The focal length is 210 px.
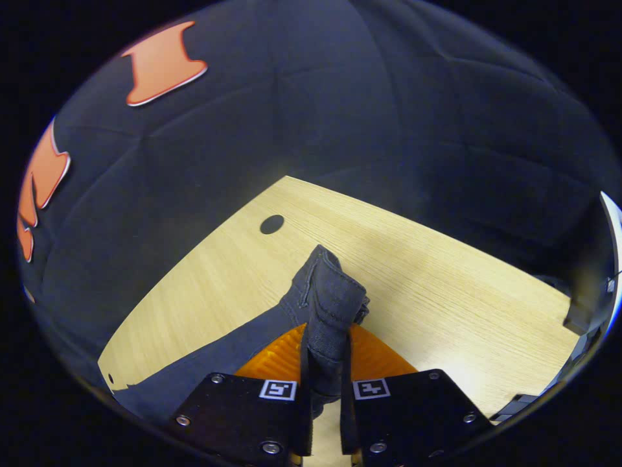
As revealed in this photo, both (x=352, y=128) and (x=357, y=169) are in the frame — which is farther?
(x=357, y=169)

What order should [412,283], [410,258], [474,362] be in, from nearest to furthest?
[474,362] < [412,283] < [410,258]

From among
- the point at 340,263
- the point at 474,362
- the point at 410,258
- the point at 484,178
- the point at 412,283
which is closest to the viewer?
the point at 474,362

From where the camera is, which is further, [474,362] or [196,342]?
[196,342]

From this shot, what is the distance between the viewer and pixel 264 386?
0.196ft

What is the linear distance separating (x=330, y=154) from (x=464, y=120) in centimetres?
43.0

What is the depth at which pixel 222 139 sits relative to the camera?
0.379 m

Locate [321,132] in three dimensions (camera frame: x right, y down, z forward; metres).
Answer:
(0.024, -0.313, 0.509)

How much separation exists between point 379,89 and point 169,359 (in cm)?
86.0

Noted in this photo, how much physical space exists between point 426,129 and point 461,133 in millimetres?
114

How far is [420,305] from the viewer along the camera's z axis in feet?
0.693

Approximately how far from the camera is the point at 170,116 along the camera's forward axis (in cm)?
26.6

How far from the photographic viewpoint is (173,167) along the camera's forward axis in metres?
0.339

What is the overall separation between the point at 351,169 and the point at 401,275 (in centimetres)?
47.2

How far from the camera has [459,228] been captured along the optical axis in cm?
72.1

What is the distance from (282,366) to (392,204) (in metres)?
0.772

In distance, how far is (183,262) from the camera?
0.441 m

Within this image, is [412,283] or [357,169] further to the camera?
[357,169]

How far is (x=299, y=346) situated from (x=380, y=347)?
0.154ft

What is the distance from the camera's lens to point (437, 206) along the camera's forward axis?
2.315 ft

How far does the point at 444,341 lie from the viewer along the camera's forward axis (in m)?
0.166

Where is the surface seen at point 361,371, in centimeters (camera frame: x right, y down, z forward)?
(2.2, 7.3, 7.5)

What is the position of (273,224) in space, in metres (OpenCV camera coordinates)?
(-0.077, -0.021, 0.425)
